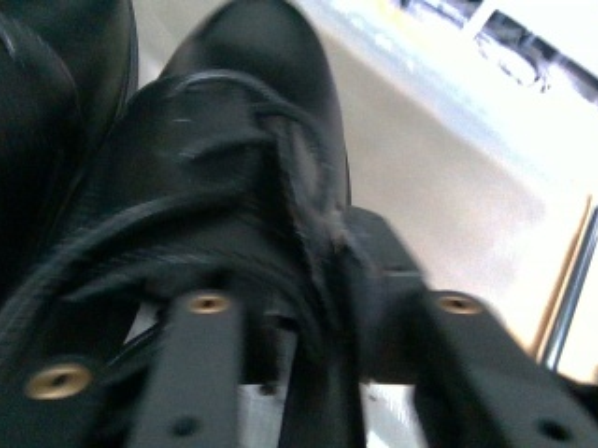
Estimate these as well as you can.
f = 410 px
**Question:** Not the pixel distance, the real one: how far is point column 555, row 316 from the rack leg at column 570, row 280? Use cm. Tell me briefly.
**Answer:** Somewhere around 3.2 cm.

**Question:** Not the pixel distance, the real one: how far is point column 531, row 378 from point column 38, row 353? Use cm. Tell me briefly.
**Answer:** Somewhere around 7.5 cm.

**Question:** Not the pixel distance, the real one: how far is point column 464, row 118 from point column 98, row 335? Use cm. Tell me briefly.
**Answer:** Somewhere around 30.4 cm.

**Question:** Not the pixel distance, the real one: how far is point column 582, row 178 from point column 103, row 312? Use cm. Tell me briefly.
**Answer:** Somewhere around 34.9 cm.

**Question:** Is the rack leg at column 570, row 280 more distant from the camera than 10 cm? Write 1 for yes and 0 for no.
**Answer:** 1

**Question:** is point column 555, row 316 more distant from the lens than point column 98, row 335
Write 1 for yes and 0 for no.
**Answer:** 1

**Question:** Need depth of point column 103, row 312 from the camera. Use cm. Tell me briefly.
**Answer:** I'd say 7.4 cm.

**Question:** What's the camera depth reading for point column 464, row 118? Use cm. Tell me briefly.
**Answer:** 31.1 cm, roughly.

